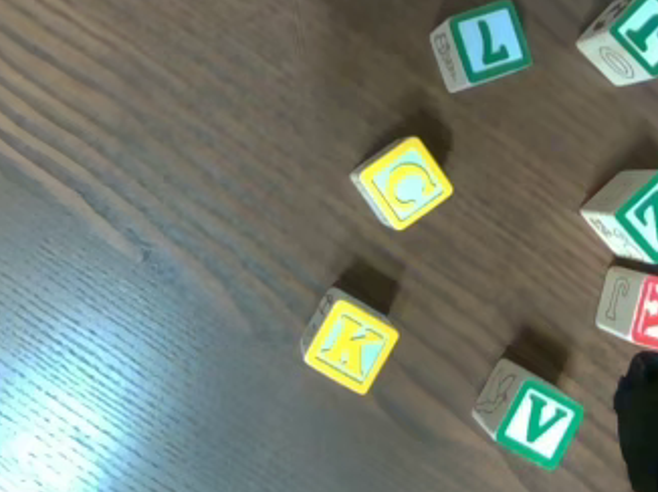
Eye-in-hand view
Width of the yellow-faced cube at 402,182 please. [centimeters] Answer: 3.3 cm
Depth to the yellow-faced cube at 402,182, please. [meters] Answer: 0.275 m
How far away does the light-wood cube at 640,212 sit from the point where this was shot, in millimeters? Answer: 281 mm
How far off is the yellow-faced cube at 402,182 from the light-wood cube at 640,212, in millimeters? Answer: 105 mm
